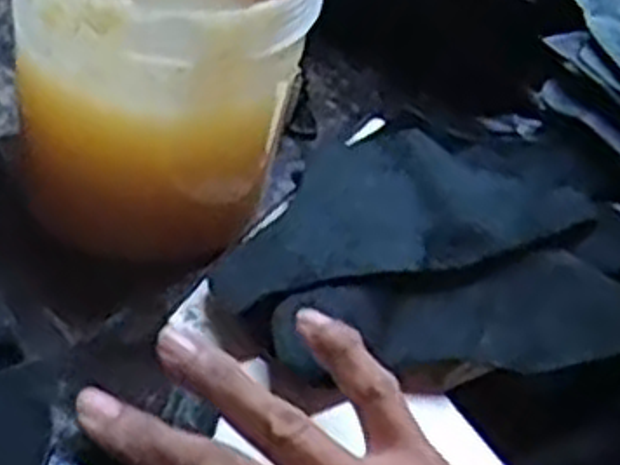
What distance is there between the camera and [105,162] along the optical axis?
0.46 metres

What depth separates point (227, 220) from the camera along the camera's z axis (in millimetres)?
482

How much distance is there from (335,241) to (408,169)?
0.173ft

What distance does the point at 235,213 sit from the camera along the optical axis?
0.48m

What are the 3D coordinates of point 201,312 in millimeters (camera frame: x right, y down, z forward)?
(-41, 30, 427)

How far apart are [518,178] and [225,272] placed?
12.4 cm

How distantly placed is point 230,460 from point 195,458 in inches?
0.41

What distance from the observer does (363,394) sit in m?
0.37

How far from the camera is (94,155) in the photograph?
0.45 metres

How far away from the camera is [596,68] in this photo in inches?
17.98

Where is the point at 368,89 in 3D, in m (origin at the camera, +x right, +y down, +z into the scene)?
(0.032, -0.078, 0.595)

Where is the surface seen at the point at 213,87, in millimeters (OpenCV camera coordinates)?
(-35, -53, 404)

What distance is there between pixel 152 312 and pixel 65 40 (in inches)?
4.15

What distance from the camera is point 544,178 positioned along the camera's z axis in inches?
17.34

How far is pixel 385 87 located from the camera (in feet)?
1.97

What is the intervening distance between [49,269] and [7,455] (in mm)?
120

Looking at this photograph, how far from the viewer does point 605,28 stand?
0.47 metres

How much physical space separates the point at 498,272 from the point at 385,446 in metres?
0.10
